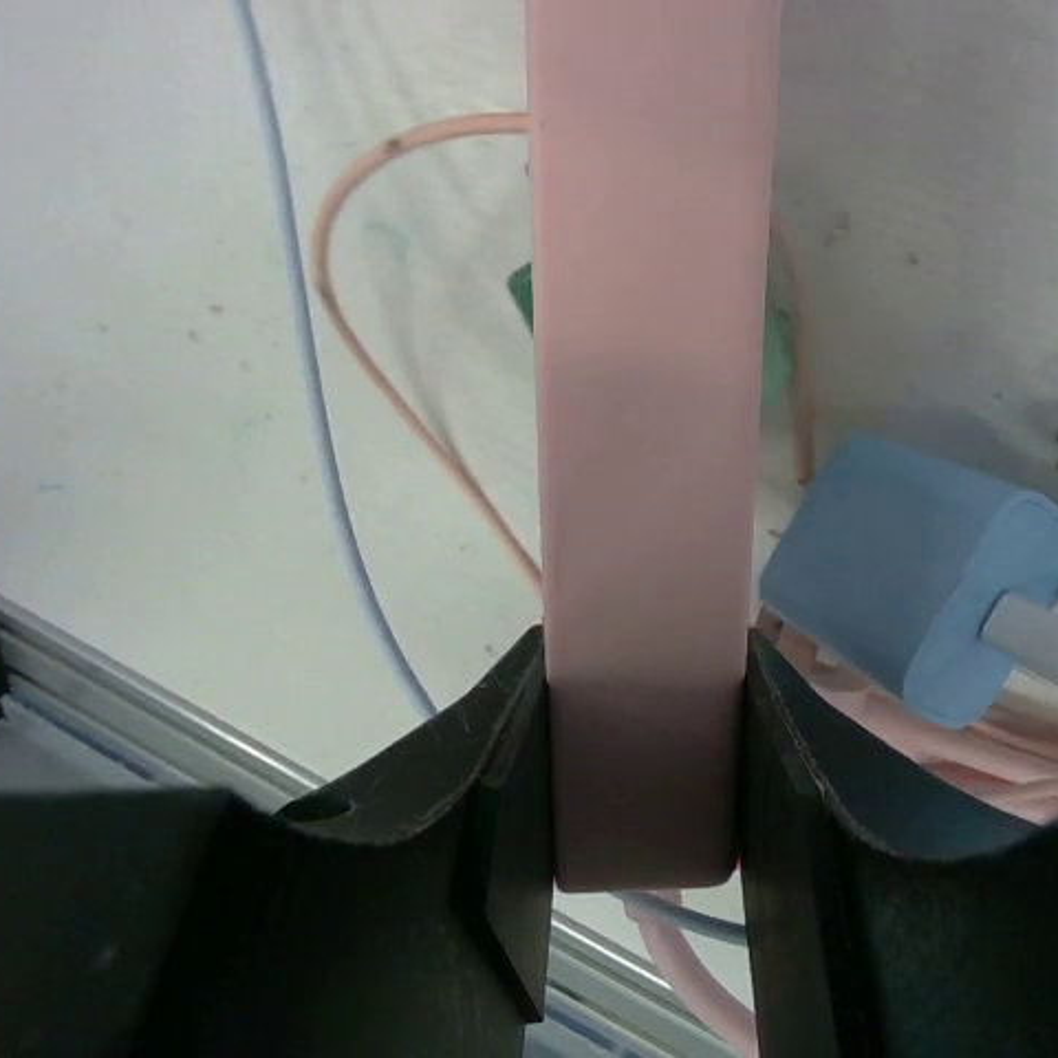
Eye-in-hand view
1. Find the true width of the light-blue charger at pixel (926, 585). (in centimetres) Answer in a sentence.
The width across the light-blue charger at pixel (926, 585) works out to 4.1 cm.
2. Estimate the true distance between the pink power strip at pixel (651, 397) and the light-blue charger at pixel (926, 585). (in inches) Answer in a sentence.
The light-blue charger at pixel (926, 585) lies at a distance from the pink power strip at pixel (651, 397) of about 2.8 in.
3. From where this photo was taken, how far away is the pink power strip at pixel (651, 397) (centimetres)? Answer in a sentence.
The depth of the pink power strip at pixel (651, 397) is 9.9 cm.
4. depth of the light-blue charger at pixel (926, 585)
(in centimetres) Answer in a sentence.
Along the camera's viewing axis, the light-blue charger at pixel (926, 585) is 14.7 cm out.
